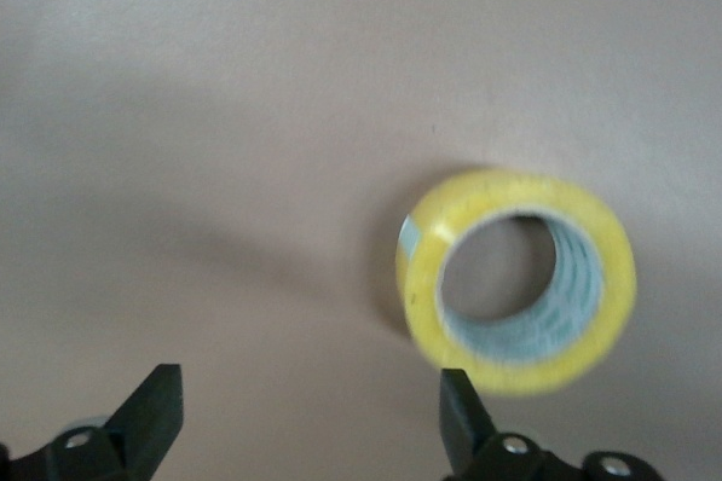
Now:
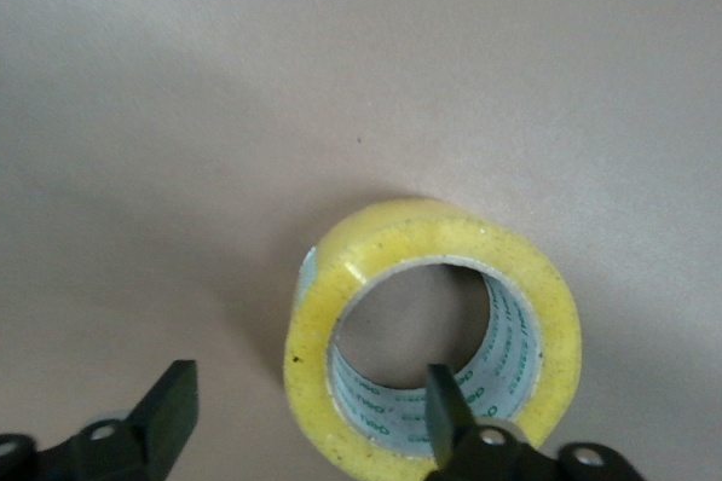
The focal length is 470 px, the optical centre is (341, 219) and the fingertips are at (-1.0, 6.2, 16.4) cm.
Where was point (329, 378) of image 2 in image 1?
[439, 311]
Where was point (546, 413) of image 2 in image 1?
[613, 321]
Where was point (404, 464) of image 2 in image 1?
[503, 375]
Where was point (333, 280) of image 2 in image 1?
[433, 238]
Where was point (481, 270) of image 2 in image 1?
[546, 216]
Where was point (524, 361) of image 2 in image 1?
[589, 283]
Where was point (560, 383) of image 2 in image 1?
[621, 298]
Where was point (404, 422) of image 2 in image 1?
[498, 344]
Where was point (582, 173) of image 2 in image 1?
[620, 129]
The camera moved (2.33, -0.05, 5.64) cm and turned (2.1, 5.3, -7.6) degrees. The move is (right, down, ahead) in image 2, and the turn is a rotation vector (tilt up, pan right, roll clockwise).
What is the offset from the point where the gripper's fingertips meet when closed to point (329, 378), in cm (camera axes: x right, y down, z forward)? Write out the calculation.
In image 1: (439, 311)
Lens distortion: small
Corrected for the turn = (439, 311) rotated by (-2.1, -5.3, 7.6) degrees = (381, 337)
Parallax in x = 381 - 329 = 52 px
Pixels from centre = 381 - 341 = 40 px
Depth = (focal length * move right - pixels from centre * move ahead) / parallax = (470 * 2.33 - 40 * 5.64) / 52 = (1095.1 - 225.6) / 52 = 869.5 / 52 = 16.7 cm
Right of the camera = (x - centre x) * depth / focal length = (329 - 341) * 16.7 / 470 = -0.4 cm
Down from the camera = (y - centre y) * depth / focal length = (378 - 219) * 16.7 / 470 = 5.6 cm
From the fingertips = (right, down, depth) - fingertips = (-0.4, 5.6, 16.7) - (-1.0, 6.2, 16.4) = (0.6, -0.6, 0.3) cm
Between the fingers? yes
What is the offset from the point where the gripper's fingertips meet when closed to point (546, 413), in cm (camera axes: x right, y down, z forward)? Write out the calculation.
In image 1: (613, 321)
Lens distortion: small
Corrected for the turn = (613, 321) rotated by (-2.1, -5.3, 7.6) degrees = (544, 365)
Parallax in y = 365 - 413 = -48 px
Pixels from centre = 365 - 219 = 146 px
Depth = (focal length * move down - pixels from centre * move ahead) / parallax = (470 * (-0.05) - 146 * 5.64) / (-48) = (-23.5 - 823.44) / (-48) = -846.94 / (-48) = 17.6 cm
Right of the camera = (x - centre x) * depth / focal length = (546 - 341) * 17.6 / 470 = 7.7 cm
Down from the camera = (y - centre y) * depth / focal length = (413 - 219) * 17.6 / 470 = 7.3 cm
From the fingertips = (right, down, depth) - fingertips = (7.7, 7.3, 17.6) - (-1.0, 6.2, 16.4) = (8.7, 1.1, 1.2) cm
Between the fingers? no
